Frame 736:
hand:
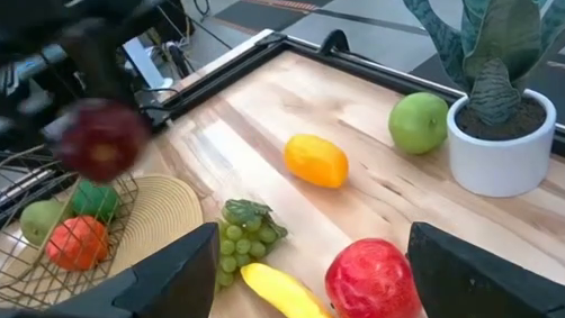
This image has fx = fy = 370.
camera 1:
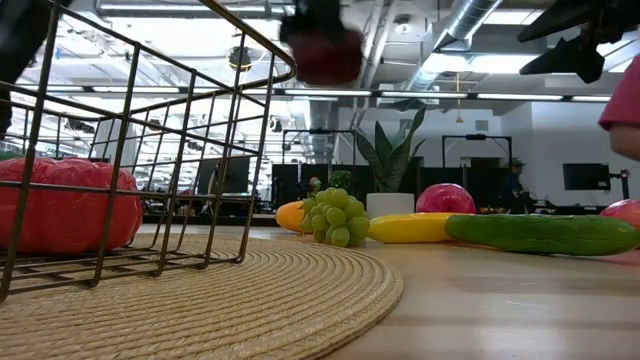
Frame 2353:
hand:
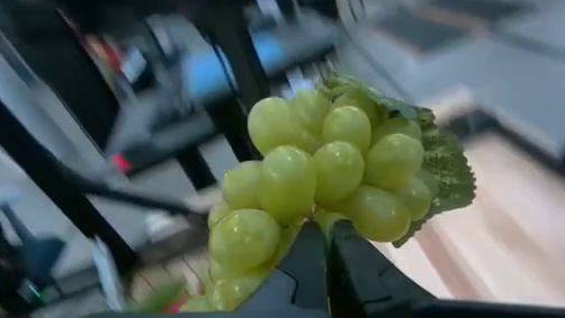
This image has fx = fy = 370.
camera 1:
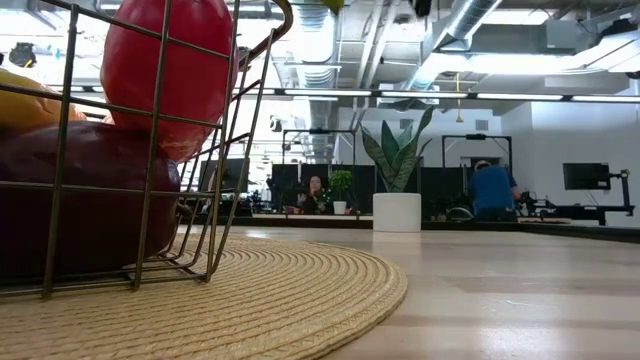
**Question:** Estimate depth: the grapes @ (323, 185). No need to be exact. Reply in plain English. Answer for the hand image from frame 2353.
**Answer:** 11 centimetres.

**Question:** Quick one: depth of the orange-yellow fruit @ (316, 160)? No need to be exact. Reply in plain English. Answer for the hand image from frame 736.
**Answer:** The camera is 45 centimetres from the orange-yellow fruit @ (316, 160).

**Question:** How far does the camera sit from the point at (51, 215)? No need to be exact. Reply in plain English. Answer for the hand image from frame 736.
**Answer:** Roughly 54 centimetres.

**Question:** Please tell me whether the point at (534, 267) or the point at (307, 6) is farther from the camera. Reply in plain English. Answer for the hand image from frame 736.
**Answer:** The point at (307, 6) is more distant.

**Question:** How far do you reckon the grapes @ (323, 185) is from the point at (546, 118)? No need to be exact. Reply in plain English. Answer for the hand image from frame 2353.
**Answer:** Roughly 226 centimetres in a straight line.

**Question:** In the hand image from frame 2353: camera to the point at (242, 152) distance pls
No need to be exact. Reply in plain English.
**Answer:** I'd say 96 centimetres.

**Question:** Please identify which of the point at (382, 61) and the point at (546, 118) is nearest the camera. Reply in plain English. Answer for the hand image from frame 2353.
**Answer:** The point at (546, 118), by the look of it.

